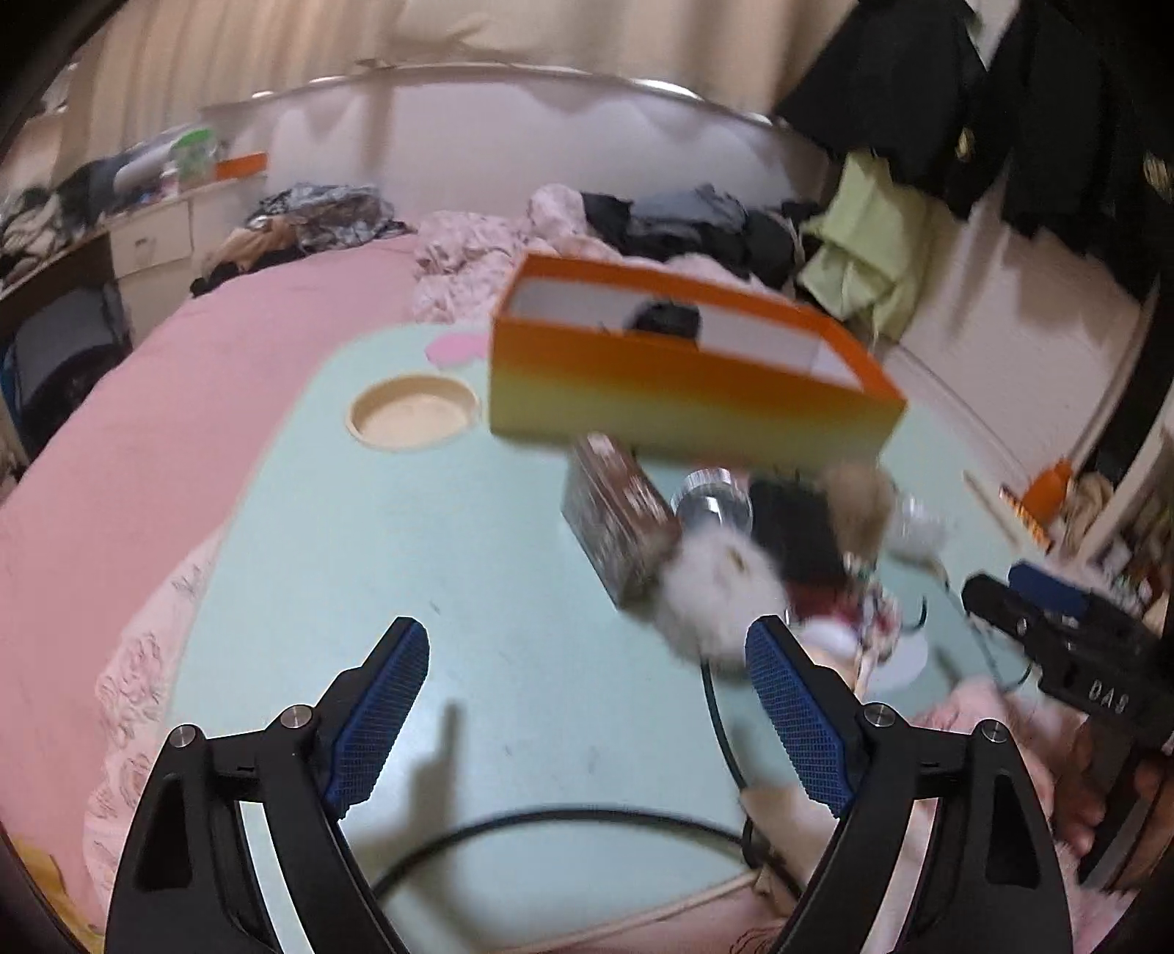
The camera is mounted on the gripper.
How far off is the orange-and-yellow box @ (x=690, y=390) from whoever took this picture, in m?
About 0.208m.

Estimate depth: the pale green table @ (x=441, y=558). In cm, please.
The depth is 17.2cm.

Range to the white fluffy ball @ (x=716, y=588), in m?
0.150m from the camera.

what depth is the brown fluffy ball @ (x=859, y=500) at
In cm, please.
The depth is 17.2cm.

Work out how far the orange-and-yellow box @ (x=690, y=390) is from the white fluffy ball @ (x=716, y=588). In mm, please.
I'd say 102mm.

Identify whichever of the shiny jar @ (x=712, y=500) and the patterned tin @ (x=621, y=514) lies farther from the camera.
I think the shiny jar.

